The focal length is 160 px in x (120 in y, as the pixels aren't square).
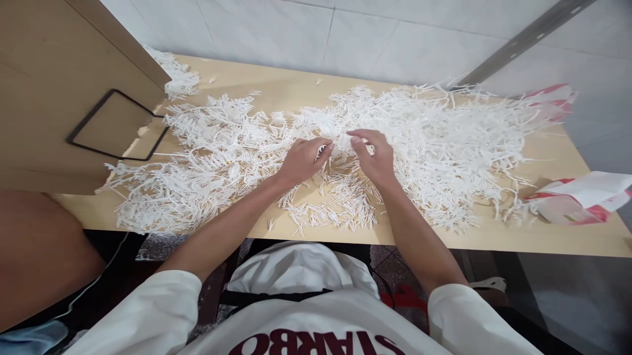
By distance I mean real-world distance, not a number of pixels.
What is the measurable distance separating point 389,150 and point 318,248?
351mm

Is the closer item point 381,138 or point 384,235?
point 381,138

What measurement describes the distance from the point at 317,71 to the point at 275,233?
591mm

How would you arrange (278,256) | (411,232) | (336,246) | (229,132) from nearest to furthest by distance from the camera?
(411,232)
(229,132)
(278,256)
(336,246)

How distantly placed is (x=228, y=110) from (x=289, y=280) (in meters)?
0.49

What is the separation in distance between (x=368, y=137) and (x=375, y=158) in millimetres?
50

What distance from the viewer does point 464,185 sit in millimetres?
369

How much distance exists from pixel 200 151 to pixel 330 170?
0.29 metres

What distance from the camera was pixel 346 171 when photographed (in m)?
0.35

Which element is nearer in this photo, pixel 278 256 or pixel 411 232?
pixel 411 232

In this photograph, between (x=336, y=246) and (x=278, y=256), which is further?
(x=336, y=246)

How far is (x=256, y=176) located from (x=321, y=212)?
0.17 metres

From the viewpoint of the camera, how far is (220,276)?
45.1cm

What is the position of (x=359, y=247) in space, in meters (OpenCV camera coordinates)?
(0.145, 0.269, 0.454)

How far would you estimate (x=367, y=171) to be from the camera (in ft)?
0.92

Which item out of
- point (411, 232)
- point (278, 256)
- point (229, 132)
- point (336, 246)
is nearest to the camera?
point (411, 232)

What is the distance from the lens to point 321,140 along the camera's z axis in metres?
0.26

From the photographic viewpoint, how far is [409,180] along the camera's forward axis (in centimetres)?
36.1

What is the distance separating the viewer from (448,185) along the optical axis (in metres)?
0.36

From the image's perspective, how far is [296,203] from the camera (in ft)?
1.05

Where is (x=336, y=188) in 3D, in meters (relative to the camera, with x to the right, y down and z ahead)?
(0.058, 0.032, 0.337)

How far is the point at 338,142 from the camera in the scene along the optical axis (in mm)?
350

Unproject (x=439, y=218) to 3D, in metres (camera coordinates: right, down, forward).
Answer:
(0.284, 0.117, 0.341)
